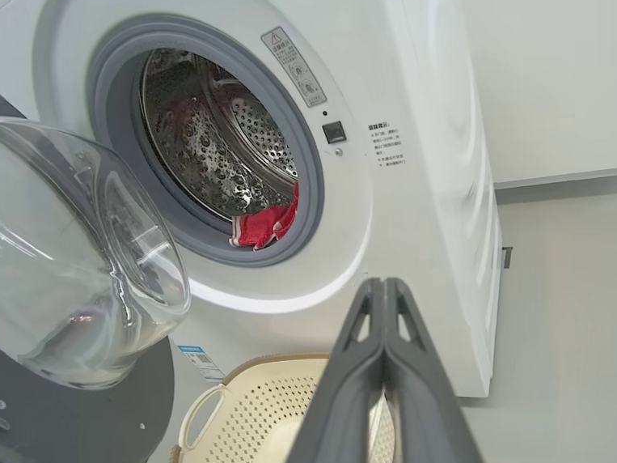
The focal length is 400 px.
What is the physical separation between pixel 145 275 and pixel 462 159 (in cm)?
42.5

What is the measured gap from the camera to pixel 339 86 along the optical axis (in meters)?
0.40

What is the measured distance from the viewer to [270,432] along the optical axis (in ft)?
2.21

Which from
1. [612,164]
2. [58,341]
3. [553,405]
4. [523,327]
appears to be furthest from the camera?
[612,164]

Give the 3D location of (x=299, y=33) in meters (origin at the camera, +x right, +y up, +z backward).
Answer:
(-0.006, 0.186, -0.405)

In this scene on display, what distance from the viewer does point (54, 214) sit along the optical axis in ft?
1.26

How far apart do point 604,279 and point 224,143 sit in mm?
758

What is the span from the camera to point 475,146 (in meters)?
0.68

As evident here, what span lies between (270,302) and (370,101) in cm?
35.1

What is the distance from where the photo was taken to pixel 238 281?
0.64 meters

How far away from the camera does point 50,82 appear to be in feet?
1.79

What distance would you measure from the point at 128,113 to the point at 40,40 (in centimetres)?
11.8

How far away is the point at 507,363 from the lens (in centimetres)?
59.4

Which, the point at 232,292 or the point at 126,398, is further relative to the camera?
the point at 232,292

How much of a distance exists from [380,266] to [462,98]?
0.995 ft

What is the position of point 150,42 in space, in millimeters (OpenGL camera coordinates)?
(-167, 200, -477)

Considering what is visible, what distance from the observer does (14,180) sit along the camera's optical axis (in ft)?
1.22

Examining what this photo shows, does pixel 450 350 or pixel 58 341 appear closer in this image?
pixel 58 341

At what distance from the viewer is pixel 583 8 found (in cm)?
73.2

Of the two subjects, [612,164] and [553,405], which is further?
[612,164]

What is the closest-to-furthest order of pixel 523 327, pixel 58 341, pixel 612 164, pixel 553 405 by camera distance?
pixel 58 341 → pixel 553 405 → pixel 523 327 → pixel 612 164

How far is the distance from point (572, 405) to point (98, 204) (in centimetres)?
63.2

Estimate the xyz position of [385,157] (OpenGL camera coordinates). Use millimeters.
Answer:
(80, 76, -414)
